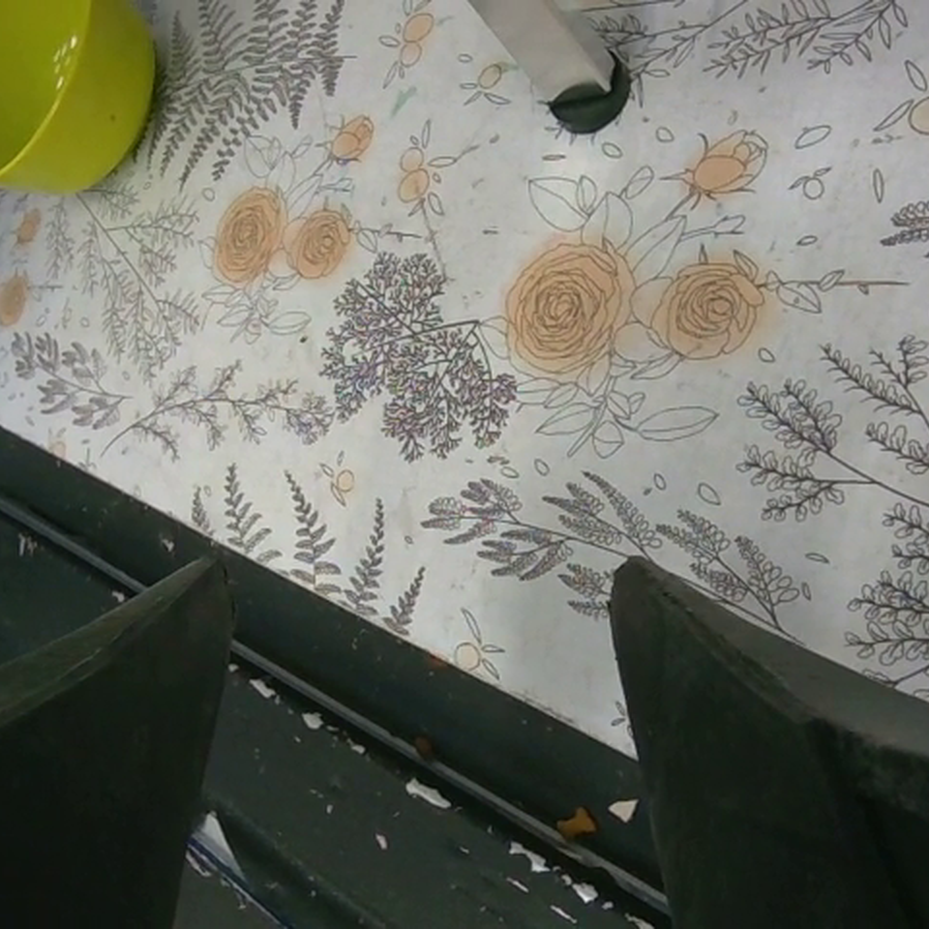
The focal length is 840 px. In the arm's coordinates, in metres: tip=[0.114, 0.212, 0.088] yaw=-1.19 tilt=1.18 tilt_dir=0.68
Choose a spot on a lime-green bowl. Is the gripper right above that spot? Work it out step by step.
Lime-green bowl: pixel (20, 97)
Going straight down, the gripper lands at: (613, 599)
Error right in the picture: about -0.275 m
Error up in the picture: about 0.247 m
Picture right, in the arm's axes = (cos(yaw), sin(yaw)) = (cos(-1.19), sin(-1.19)) = (0.372, -0.928)
Picture up, in the arm's axes = (-sin(yaw), cos(yaw)) = (0.928, 0.372)
Move = error right * picture right + error up * picture up = -0.275 * (0.372, -0.928) + 0.247 * (0.928, 0.372) = (0.127, 0.347) m
Goal = tip + move = (0.114, 0.212) + (0.127, 0.347) = (0.241, 0.559) m
Length of the move = sqrt(0.127^2 + 0.347^2) = 0.370 m
Lined up (within 0.02 m)? 0.370 >= 0.02, so no
